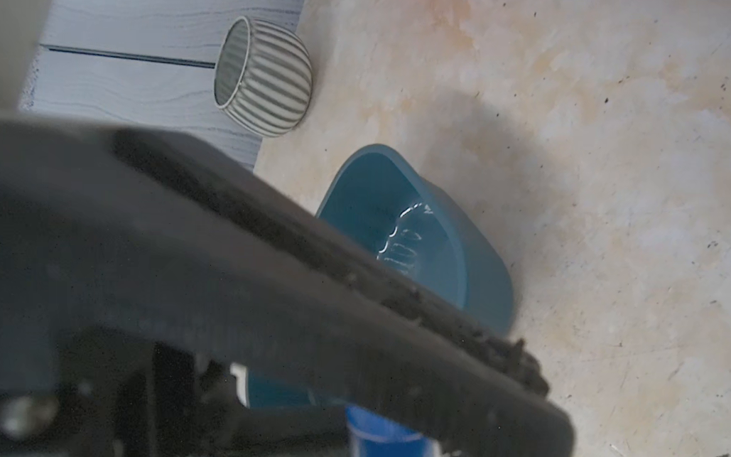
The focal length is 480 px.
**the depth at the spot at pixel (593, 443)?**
roughly 22.8 centimetres

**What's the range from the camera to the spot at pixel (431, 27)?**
roughly 39.4 centimetres

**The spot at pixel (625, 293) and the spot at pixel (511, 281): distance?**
roughly 7.0 centimetres

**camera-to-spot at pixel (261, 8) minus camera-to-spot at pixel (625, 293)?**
roughly 33.2 centimetres

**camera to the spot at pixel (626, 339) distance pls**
roughly 22.8 centimetres

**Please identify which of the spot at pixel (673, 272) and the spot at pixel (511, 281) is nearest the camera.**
the spot at pixel (673, 272)

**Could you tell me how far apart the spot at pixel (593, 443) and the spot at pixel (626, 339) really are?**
roughly 5.4 centimetres

